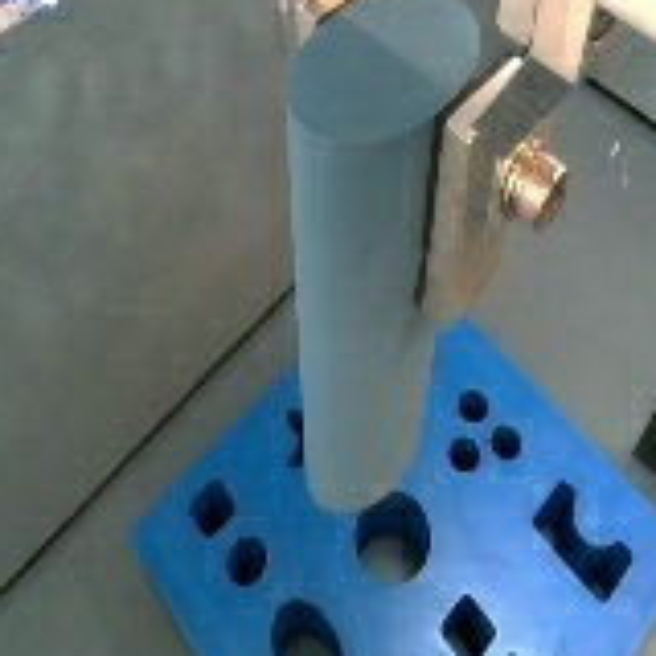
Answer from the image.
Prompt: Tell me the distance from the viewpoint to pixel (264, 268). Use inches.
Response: 19.3

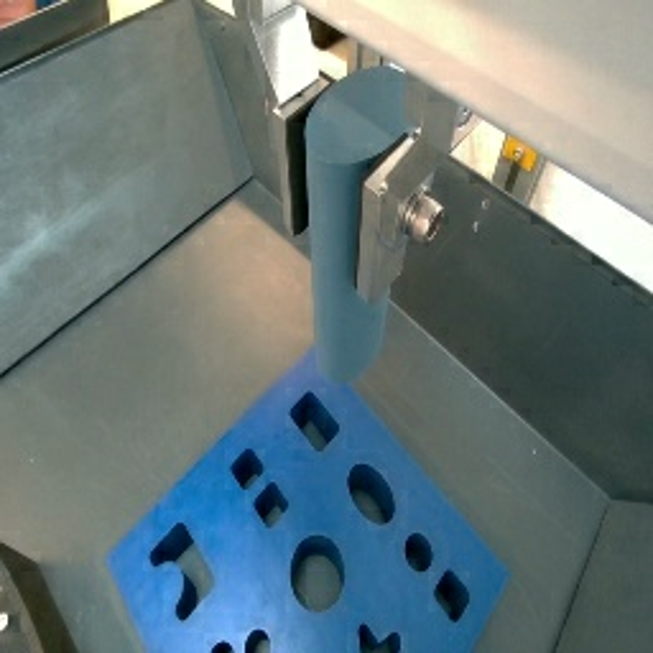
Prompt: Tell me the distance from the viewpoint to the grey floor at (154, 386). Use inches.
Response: 17.3

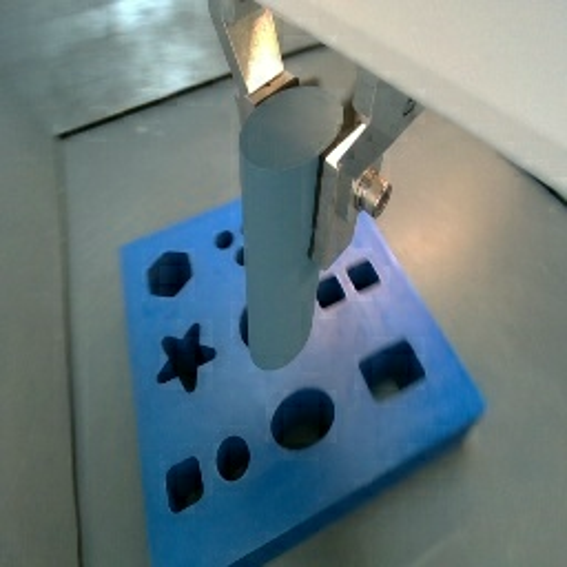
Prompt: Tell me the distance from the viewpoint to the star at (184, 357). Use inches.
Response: 11.3

